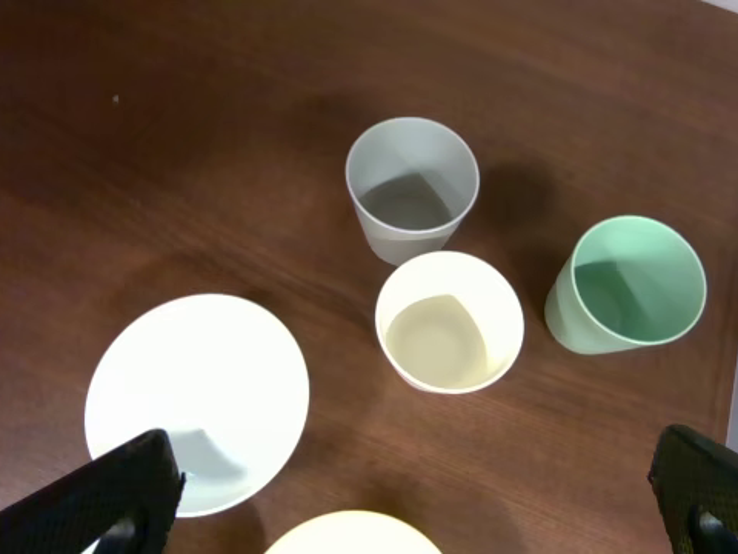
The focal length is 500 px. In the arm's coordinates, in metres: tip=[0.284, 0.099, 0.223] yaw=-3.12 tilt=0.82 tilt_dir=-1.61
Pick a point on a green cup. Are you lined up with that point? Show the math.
Green cup: at (626, 300)
Spot straight below the gripper: (392, 463)
Gap right in the image ≈ 0.158 m
Gap up in the image ≈ 0.109 m
Image right, in the arm's axes = (cos(yaw), sin(yaw)) = (cos(-3.12), sin(-3.12)) = (-1.000, -0.022)
Image up, in the arm's axes = (-sin(yaw), cos(yaw)) = (0.022, -1.000)
Move = gap right × image right + gap up × image up = 0.158 × (-1.000, -0.022) + 0.109 × (0.022, -1.000) = (-0.156, -0.112) m
New position = tip + move = (0.284, 0.099) + (-0.156, -0.112) = (0.128, -0.013) m
Distance to move = √((-0.156)² + (-0.112)²) = 0.192 m
Lined up (within 0.02 m)? 0.192 ≥ 0.02, so no
